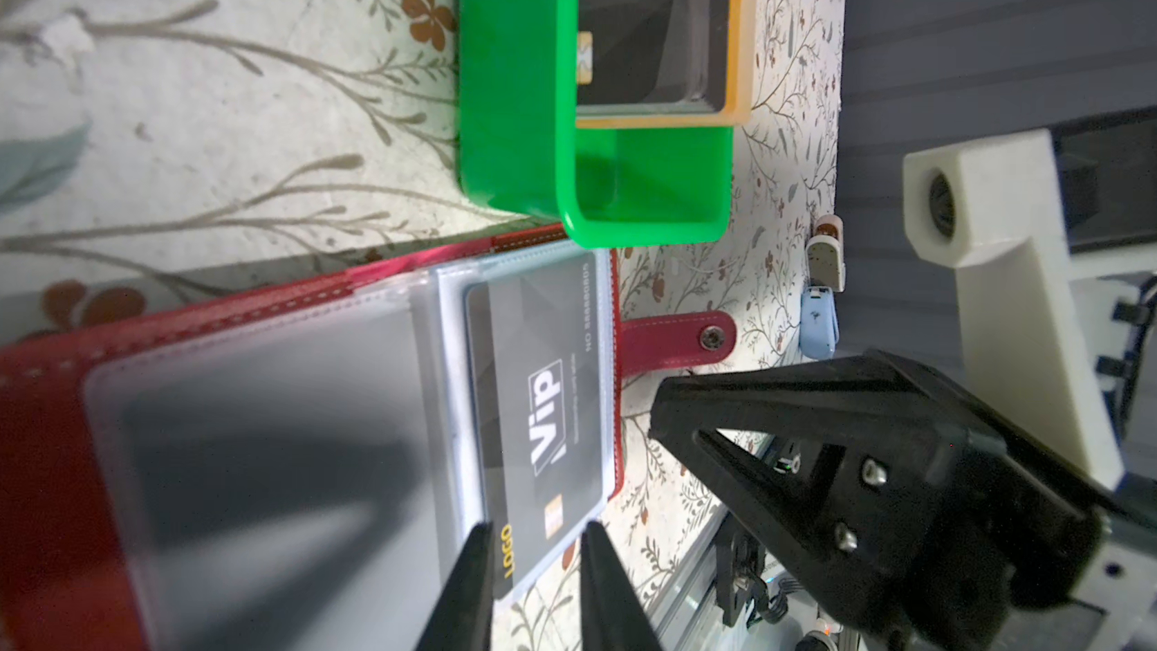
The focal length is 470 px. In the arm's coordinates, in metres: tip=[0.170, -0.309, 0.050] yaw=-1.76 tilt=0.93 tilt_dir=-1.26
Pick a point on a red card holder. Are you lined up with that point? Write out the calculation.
Red card holder: pixel (14, 479)
Spot straight below the gripper: (442, 506)
Gap right in the image ~ -0.067 m
Gap up in the image ~ 0.030 m
Image right, in the arm's axes = (cos(yaw), sin(yaw)) = (cos(-1.76), sin(-1.76)) = (-0.188, -0.982)
Image up, in the arm's axes = (-sin(yaw), cos(yaw)) = (0.982, -0.188)
Move = gap right * image right + gap up * image up = -0.067 * (-0.188, -0.982) + 0.030 * (0.982, -0.188) = (0.042, 0.060) m
New position = tip + move = (0.170, -0.309) + (0.042, 0.060) = (0.212, -0.249) m
Distance to move = sqrt(0.042**2 + 0.060**2) = 0.073 m
Lined up (within 0.02 m)? 0.073 >= 0.02, so no
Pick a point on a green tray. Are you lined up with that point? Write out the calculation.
Green tray: pixel (512, 50)
Spot straight below the gripper: (442, 506)
Gap right in the image ~ 0.006 m
Gap up in the image ~ 0.096 m
Image right, in the arm's axes = (cos(yaw), sin(yaw)) = (cos(-1.76), sin(-1.76)) = (-0.188, -0.982)
Image up, in the arm's axes = (-sin(yaw), cos(yaw)) = (0.982, -0.188)
Move = gap right * image right + gap up * image up = 0.006 * (-0.188, -0.982) + 0.096 * (0.982, -0.188) = (0.093, -0.024) m
New position = tip + move = (0.170, -0.309) + (0.093, -0.024) = (0.263, -0.333) m
Distance to move = sqrt(0.093**2 + (-0.024)**2) = 0.096 m
Lined up (within 0.02 m)? 0.096 >= 0.02, so no
